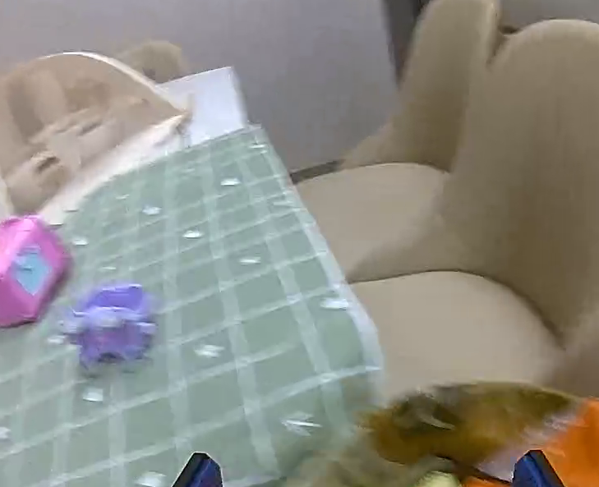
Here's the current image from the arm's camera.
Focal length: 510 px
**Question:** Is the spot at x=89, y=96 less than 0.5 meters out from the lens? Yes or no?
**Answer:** no

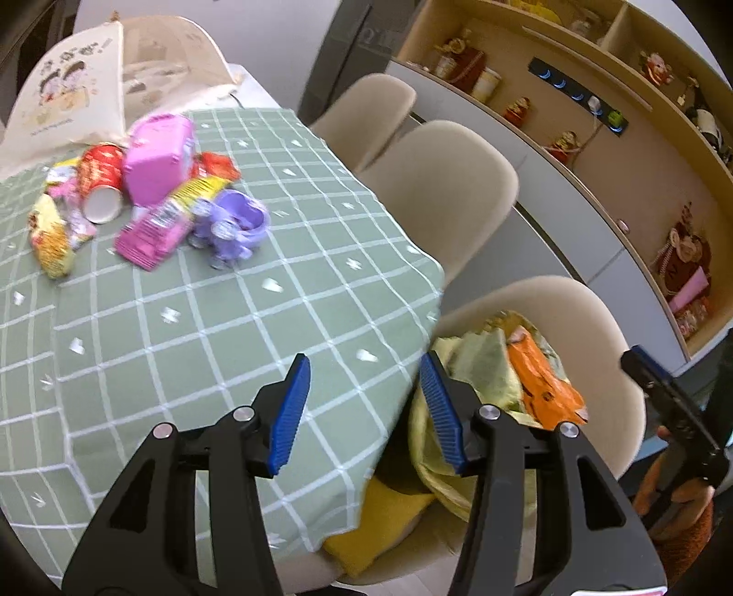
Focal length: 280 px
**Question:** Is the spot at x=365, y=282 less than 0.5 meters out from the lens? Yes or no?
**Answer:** yes

